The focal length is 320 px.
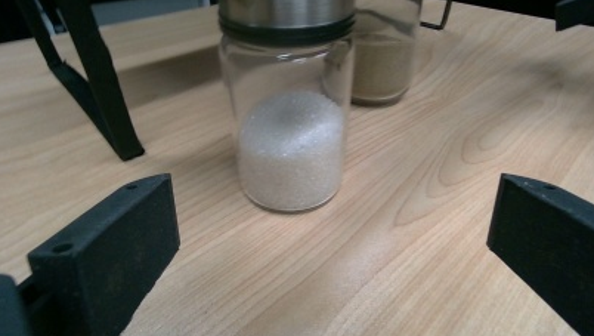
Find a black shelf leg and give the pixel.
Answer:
(98, 85)

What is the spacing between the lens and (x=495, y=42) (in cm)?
35.8

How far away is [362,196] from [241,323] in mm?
89

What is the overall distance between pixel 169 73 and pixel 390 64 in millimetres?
199

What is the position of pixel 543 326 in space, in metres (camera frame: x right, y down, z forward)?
(0.093, 0.060, 0.120)

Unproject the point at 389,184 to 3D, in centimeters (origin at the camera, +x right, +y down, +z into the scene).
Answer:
(5.2, 0.9, 18.2)

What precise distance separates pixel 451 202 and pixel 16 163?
0.260 metres

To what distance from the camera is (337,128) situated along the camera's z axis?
150 mm

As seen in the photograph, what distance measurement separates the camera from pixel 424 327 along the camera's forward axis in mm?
120

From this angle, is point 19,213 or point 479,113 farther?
point 479,113

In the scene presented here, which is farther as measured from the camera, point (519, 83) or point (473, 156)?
point (519, 83)

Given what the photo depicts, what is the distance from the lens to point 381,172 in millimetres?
189

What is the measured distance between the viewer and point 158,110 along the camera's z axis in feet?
0.811

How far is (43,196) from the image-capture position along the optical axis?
0.179 meters

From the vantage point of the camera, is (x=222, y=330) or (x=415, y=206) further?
(x=415, y=206)

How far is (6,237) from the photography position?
0.157 m

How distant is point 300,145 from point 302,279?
0.058m

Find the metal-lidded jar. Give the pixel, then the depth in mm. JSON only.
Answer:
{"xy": [288, 122], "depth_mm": 138}

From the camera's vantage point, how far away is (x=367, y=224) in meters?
0.160
